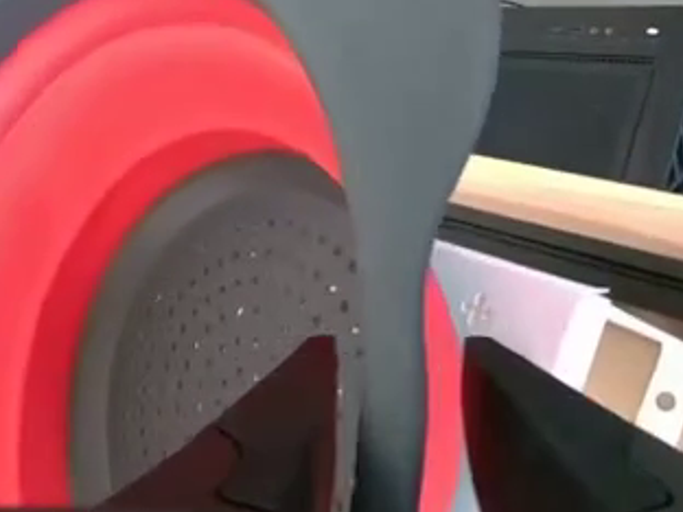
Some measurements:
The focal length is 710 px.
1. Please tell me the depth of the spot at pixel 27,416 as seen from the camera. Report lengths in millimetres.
Around 215 mm.
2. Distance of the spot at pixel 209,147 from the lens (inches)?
Its depth is about 7.5 in.
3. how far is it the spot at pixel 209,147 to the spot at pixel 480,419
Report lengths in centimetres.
Best guess: 12.0 cm.
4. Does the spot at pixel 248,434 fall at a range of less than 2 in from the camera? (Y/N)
N
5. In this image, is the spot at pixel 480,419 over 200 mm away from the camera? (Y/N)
N
